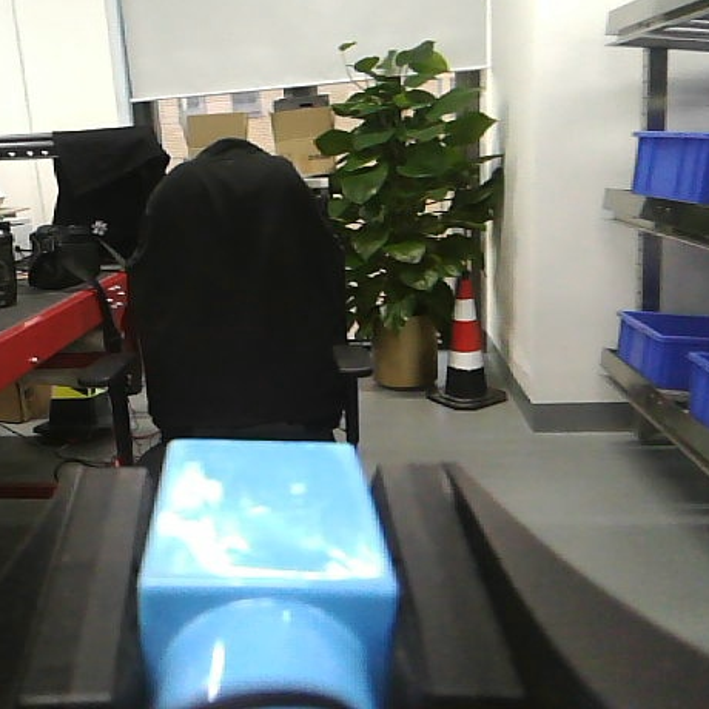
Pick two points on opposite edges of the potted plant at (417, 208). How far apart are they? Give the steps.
Physical size: about 119.1 cm
Edge pixels: (391, 51), (438, 326)
Size in the image = sqrt((438 - 391)^2 + (326 - 51)^2) = 279 px
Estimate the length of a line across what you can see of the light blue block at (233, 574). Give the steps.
Physical size: about 2.7 cm
Edge pixels: (141, 574), (393, 574)
Size in the image = 393 - 141 = 252 px
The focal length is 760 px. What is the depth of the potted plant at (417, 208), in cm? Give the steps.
Distance from the camera = focal length * physical size / size in the image = 760 * 119.1 / 279 = 324.4 cm
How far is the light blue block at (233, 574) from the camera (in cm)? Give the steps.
Distance from the camera = focal length * physical size / size in the image = 760 * 2.7 / 252 = 8.1 cm
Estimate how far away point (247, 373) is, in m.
1.923
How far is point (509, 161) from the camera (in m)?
2.993
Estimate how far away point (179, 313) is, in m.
1.923
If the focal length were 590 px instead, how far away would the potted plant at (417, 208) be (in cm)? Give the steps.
Distance from the camera = focal length * physical size / size in the image = 590 * 119.1 / 279 = 251.9 cm
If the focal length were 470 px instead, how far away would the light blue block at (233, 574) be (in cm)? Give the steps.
Distance from the camera = focal length * physical size / size in the image = 470 * 2.7 / 252 = 5.0 cm
